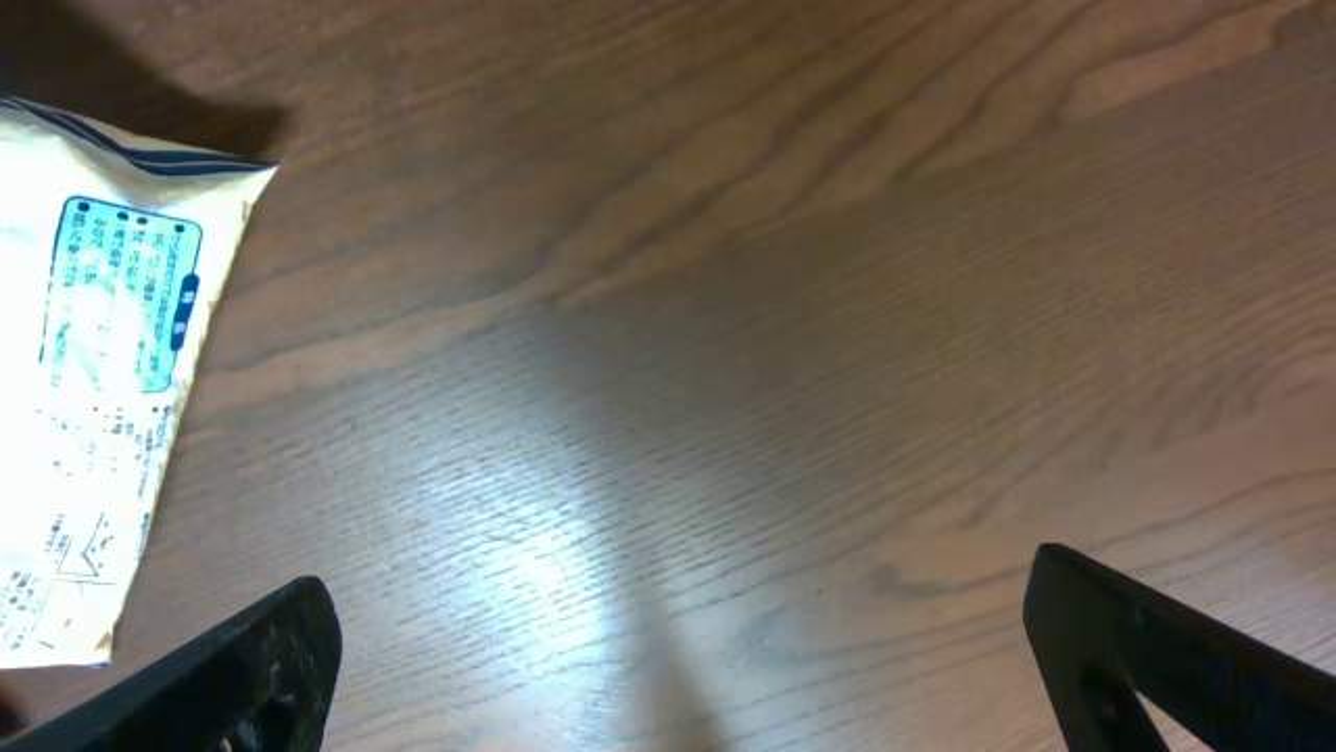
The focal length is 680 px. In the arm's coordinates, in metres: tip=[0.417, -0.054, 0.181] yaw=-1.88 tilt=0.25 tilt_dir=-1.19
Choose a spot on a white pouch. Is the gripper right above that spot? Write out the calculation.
White pouch: pixel (105, 418)
Going straight down, the gripper lands at: (575, 337)
Error right in the image ≈ -0.154 m
Error up in the image ≈ -0.014 m
Image right, in the arm's axes = (cos(yaw), sin(yaw)) = (cos(-1.88), sin(-1.88)) = (-0.304, -0.953)
Image up, in the arm's axes = (-sin(yaw), cos(yaw)) = (0.953, -0.304)
Move = error right × image right + error up × image up = -0.154 × (-0.304, -0.953) + (-0.014) × (0.953, -0.304) = (0.033, 0.151) m
New position = tip + move = (0.417, -0.054) + (0.033, 0.151) = (0.450, 0.097) m
Length of the move = √(0.033² + 0.151²) = 0.155 m
Lined up (within 0.02 m)? 0.155 ≥ 0.02, so no
